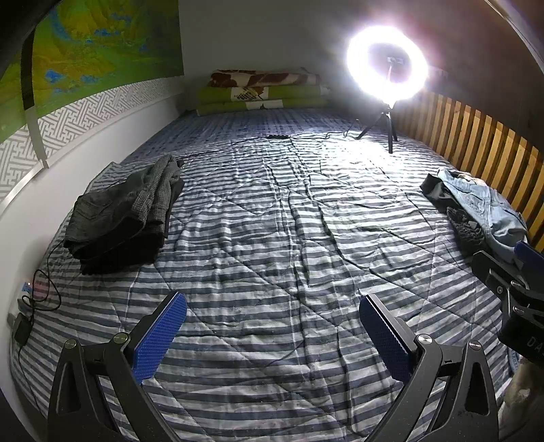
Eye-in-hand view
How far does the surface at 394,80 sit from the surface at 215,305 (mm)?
819
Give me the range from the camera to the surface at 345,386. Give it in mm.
170
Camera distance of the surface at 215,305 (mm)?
259
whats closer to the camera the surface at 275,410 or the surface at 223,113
surface at 275,410
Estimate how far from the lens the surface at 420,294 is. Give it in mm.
239
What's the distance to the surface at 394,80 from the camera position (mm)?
482
